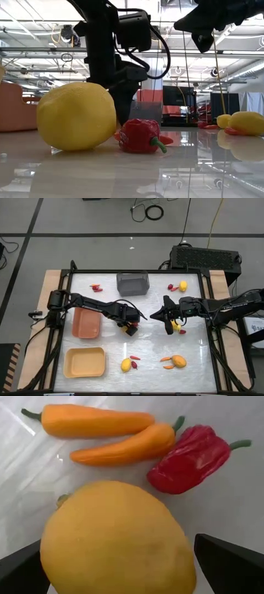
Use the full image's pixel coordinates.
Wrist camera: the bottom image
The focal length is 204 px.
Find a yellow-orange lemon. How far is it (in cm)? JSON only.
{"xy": [116, 551], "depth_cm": 6.8}
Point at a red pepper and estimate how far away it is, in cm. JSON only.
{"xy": [189, 458], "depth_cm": 9.0}
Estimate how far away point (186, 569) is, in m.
0.07
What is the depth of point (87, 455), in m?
0.10
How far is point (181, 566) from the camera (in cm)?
7.2
